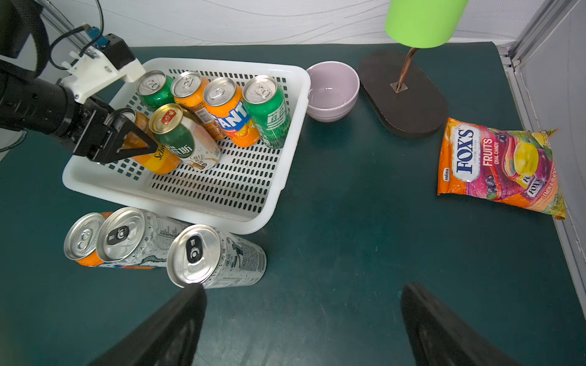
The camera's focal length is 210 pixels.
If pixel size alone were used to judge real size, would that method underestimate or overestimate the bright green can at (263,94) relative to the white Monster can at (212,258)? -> Underestimate
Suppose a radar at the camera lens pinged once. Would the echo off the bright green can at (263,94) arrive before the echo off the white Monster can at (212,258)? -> No
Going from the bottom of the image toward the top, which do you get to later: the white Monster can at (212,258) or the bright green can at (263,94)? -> The bright green can
